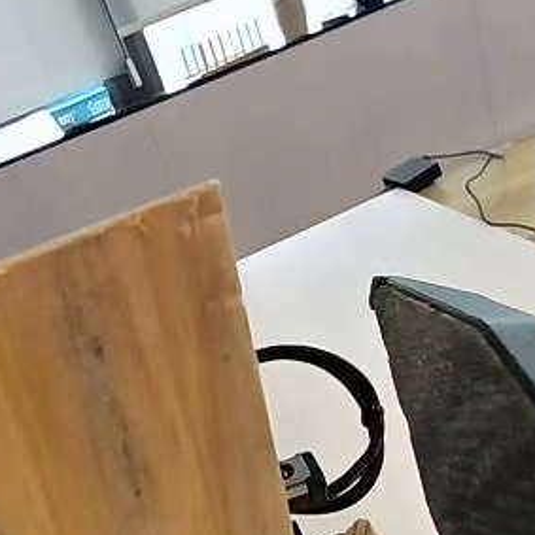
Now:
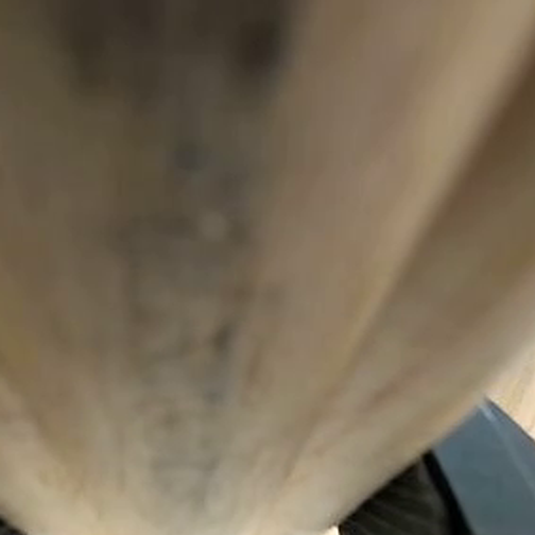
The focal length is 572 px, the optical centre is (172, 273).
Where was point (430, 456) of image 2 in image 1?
on the gripper
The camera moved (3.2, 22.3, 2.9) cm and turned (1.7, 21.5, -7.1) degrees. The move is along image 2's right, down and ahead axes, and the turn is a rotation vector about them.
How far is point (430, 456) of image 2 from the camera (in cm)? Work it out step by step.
Match in image 1: it moves with the camera, so can't triangulate
Depth ≈ 6.1 cm
